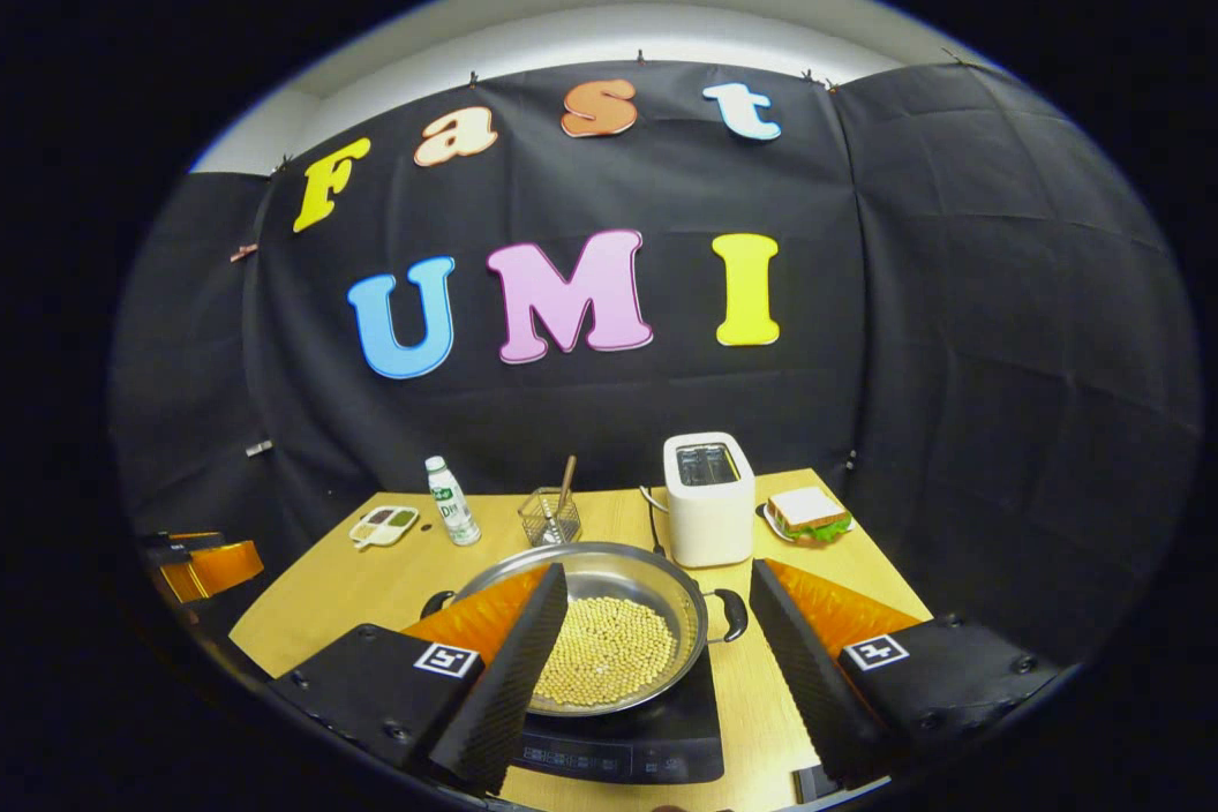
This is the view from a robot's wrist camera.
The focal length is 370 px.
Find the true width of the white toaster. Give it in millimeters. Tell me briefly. Roughly 122 millimeters.
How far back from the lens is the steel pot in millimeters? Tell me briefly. Estimated at 425 millimeters.
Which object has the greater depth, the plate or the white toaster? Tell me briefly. Looks like the plate.
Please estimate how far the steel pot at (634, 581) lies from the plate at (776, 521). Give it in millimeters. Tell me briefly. Just about 308 millimeters.
